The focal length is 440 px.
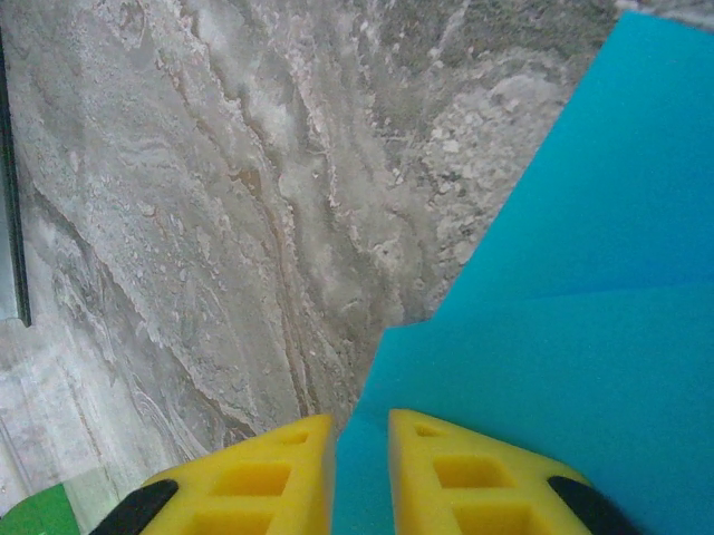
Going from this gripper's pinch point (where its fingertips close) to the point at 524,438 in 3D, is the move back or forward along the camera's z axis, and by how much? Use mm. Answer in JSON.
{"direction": "back", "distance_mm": 22}

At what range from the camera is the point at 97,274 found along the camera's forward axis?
0.711ft

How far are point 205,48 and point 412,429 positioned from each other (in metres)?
0.12

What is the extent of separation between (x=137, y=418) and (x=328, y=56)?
19.4cm

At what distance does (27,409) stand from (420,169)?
48.9cm

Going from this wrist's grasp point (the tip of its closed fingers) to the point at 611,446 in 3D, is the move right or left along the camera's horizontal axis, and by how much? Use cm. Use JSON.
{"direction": "right", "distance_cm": 3.5}

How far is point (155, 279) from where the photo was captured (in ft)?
0.56

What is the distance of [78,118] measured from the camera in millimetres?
202

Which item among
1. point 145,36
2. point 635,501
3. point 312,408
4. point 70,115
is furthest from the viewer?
point 70,115

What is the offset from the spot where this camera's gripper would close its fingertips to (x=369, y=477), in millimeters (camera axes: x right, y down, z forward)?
(2, 14, 9)

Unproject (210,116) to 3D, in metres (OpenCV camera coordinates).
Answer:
(-0.044, -0.045, 0.128)

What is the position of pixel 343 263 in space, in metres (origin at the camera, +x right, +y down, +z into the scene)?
(-0.004, -0.001, 0.100)

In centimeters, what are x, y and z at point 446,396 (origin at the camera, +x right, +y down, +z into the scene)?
(1.7, 2.4, 8.3)

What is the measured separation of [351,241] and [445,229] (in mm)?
24

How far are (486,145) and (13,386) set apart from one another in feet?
1.81

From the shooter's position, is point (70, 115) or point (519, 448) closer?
point (519, 448)

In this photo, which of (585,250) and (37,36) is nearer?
(585,250)

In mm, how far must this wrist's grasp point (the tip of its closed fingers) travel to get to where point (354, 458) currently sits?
16

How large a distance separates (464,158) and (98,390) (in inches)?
9.95

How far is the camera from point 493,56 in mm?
70

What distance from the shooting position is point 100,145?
18.9cm

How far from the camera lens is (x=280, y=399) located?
0.410 ft

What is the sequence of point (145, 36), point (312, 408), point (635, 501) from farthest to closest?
1. point (145, 36)
2. point (312, 408)
3. point (635, 501)

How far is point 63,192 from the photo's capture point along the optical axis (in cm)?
23.5

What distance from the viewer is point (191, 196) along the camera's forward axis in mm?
142

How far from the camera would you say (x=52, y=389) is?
0.32m

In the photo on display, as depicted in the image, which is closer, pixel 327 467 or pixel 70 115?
pixel 327 467
